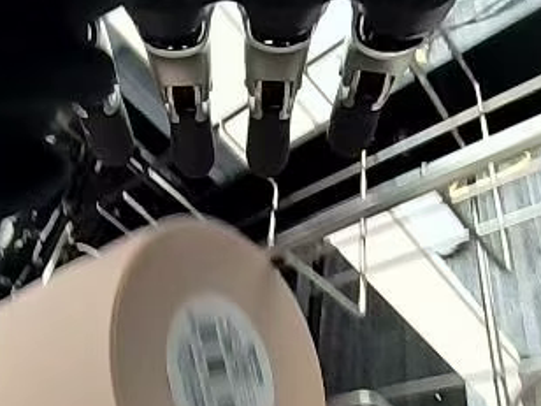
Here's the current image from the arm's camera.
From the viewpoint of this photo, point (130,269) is 136 mm away.
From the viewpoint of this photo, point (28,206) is 68 mm away.
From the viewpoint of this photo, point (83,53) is 64 mm away.
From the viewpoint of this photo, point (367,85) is 143 mm away.
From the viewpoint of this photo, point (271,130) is 159 mm away.
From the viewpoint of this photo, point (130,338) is 129 mm away.
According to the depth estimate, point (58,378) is 130 mm from the camera.
